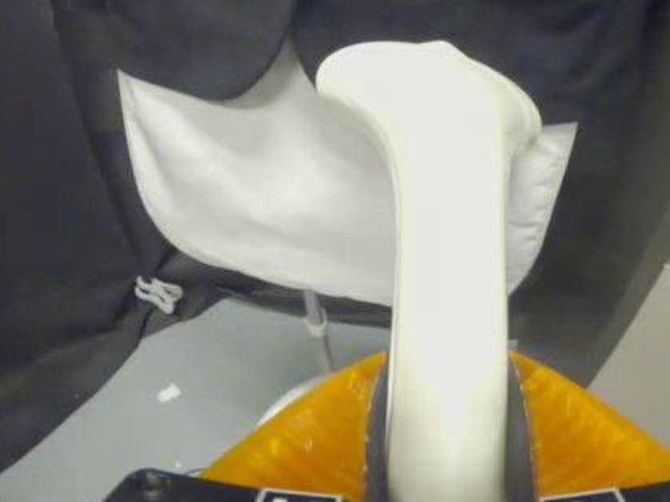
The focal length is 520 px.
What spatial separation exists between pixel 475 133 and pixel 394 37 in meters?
0.145

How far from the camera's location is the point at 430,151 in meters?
0.150

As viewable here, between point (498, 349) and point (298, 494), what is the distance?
0.220 ft

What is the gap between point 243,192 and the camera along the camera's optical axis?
1.205ft

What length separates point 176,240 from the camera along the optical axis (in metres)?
0.436

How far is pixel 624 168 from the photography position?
27.9 centimetres

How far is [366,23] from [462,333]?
0.718ft

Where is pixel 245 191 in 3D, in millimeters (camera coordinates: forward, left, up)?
(366, 65, 47)

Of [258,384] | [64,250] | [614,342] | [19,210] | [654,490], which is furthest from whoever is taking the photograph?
[258,384]

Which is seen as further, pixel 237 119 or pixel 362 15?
pixel 237 119

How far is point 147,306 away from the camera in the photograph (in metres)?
1.470

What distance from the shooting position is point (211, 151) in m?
0.353

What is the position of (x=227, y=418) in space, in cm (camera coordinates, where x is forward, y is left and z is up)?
(125.1, 29.4, -50.0)

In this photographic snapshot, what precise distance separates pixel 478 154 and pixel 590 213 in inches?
8.84

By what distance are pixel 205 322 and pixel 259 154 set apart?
4.052ft

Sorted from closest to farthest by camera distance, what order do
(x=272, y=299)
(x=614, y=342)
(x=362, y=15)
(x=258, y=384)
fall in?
(x=362, y=15), (x=614, y=342), (x=258, y=384), (x=272, y=299)

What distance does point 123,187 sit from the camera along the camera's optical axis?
3.928ft

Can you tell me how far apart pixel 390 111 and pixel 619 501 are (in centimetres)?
14.3

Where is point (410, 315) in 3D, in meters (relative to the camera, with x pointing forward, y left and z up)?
(0.131, -0.019, -0.019)

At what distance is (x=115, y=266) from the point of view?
4.365ft

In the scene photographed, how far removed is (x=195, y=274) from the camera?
1.452 metres

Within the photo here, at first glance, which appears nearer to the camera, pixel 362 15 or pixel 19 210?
pixel 362 15

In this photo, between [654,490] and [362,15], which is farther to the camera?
[362,15]
